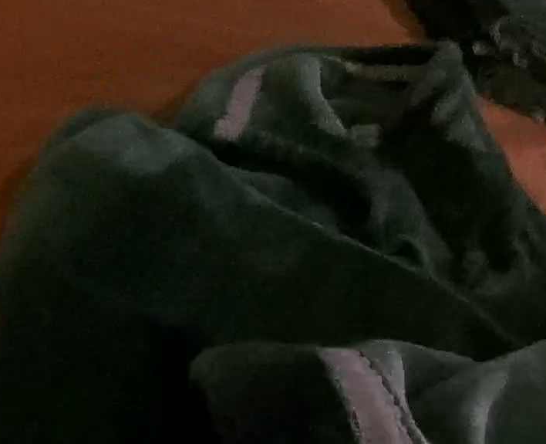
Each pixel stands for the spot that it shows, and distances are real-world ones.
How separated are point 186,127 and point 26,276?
0.121 metres

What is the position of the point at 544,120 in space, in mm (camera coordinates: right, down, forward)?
(331, -148, 527)

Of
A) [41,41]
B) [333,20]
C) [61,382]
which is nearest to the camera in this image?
[61,382]

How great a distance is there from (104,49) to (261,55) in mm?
122

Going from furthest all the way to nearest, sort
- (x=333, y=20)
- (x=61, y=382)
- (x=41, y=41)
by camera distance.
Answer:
(x=333, y=20), (x=41, y=41), (x=61, y=382)

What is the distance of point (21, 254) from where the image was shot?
156 millimetres

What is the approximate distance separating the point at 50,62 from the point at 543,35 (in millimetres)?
545

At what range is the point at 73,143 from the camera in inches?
7.24

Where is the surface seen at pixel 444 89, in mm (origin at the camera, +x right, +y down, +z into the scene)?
(112, -96, 305)

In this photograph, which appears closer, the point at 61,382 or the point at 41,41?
the point at 61,382

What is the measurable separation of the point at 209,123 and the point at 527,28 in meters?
0.469

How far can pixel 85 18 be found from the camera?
0.359 metres

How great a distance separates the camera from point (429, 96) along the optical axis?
30.6 cm

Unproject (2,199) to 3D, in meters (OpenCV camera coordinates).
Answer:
(-0.142, -0.020, 0.221)

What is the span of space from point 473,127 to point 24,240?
0.269m

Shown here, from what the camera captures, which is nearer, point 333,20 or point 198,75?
point 198,75

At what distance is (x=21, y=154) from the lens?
0.244 meters

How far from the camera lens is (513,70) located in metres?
0.523

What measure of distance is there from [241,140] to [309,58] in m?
0.098

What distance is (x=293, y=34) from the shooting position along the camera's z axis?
1.391 feet

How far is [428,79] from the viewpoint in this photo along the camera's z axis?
0.308 metres

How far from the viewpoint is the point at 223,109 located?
10.34 inches
